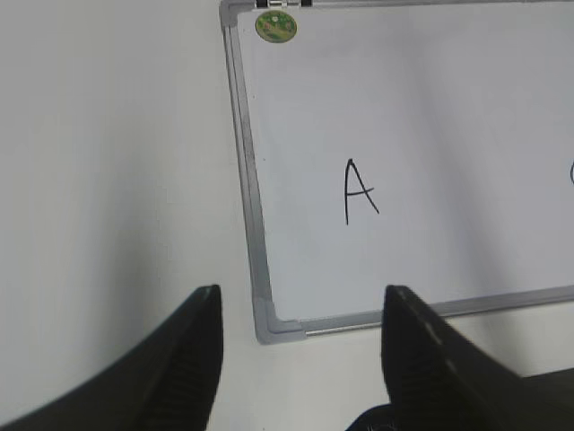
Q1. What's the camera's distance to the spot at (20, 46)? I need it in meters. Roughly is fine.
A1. 0.54

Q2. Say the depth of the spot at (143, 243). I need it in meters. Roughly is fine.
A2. 0.47

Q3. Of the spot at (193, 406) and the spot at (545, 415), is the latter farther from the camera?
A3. no

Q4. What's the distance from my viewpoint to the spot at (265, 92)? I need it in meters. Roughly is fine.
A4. 0.55

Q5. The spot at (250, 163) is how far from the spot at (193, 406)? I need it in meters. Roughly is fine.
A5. 0.43

